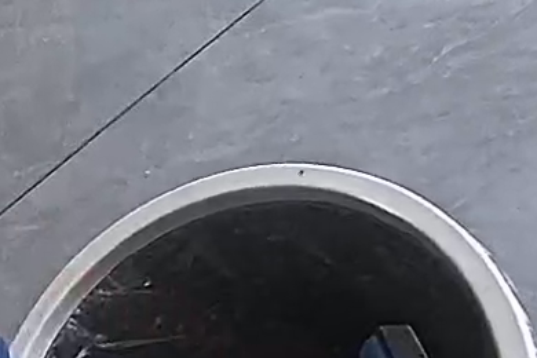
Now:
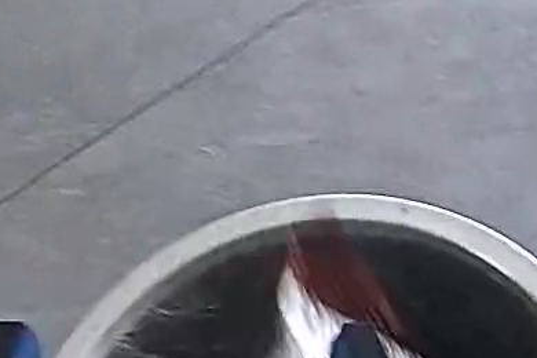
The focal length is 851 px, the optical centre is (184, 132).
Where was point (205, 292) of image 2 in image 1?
[139, 271]
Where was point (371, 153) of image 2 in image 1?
[299, 155]
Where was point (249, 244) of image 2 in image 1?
[173, 222]
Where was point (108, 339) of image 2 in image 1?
[54, 323]
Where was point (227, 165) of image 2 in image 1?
[168, 184]
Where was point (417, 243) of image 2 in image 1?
[318, 201]
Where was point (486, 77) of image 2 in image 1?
[400, 72]
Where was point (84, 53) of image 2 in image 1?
[27, 98]
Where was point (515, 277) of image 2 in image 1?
[405, 216]
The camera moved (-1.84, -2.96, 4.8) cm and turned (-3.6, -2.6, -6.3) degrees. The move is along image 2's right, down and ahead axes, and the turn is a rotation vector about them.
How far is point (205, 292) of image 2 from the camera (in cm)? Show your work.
Match in image 1: (139, 271)
Lens distortion: small
Corrected for the turn = (139, 271) rotated by (3.6, 2.6, 6.3) degrees = (166, 213)
Shift in y = 213 − 292 = -79 px
Pixels from centre = 213 − 132 = 81 px
Depth = (focal length × move down − pixels from centre × move ahead) / shift = (851 × (-2.96) − 81 × 4.8) / (-79) = (-2518.96 − 388.8) / (-79) = -2907.76 / (-79) = 36.8 cm
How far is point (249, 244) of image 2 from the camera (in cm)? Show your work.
Match in image 1: (173, 222)
Lens distortion: small
Corrected for the turn = (173, 222) rotated by (3.6, 2.6, 6.3) degrees = (205, 169)
Shift in y = 169 − 244 = -75 px
Pixels from centre = 169 − 132 = 37 px
Depth = (focal length × move down − pixels from centre × move ahead) / shift = (851 × (-2.96) − 37 × 4.8) / (-75) = (-2518.96 − 177.6) / (-75) = -2696.56 / (-75) = 36.0 cm
